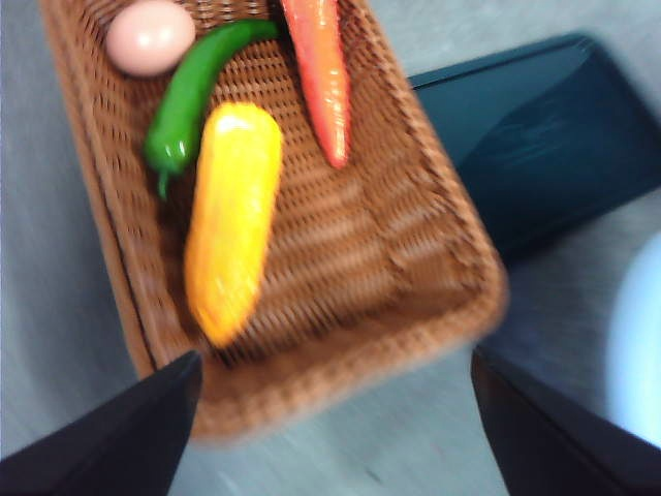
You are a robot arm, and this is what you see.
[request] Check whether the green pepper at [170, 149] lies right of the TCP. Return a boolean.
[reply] false
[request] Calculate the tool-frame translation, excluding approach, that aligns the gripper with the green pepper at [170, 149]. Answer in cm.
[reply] left: 10.0 centimetres, up: 2.8 centimetres
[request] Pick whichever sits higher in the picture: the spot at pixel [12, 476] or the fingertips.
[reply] the fingertips
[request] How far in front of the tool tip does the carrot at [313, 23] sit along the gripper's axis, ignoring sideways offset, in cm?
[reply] 23.9 centimetres
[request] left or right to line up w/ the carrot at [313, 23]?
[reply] left
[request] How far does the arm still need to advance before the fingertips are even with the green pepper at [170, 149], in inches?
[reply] 7.0 inches
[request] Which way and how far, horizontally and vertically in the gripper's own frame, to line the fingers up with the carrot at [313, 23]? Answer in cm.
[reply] left: 1.7 centimetres, up: 10.2 centimetres
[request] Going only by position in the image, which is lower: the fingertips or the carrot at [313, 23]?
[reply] the fingertips
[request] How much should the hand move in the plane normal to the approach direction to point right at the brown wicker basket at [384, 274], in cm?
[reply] right: 3.0 centimetres, down: 5.4 centimetres
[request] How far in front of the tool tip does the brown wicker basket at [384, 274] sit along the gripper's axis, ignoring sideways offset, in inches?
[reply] 7.1 inches
